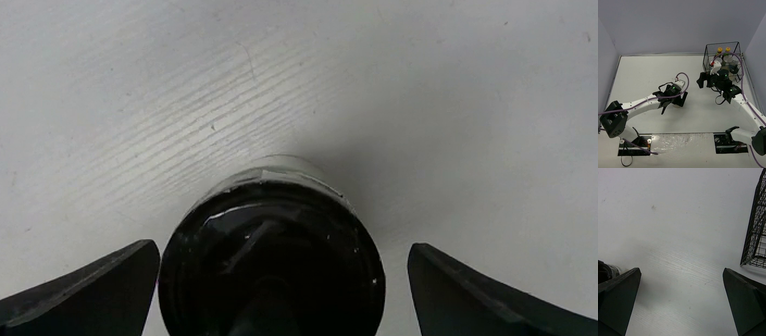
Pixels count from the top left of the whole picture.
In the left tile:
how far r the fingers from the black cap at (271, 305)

About 57 millimetres

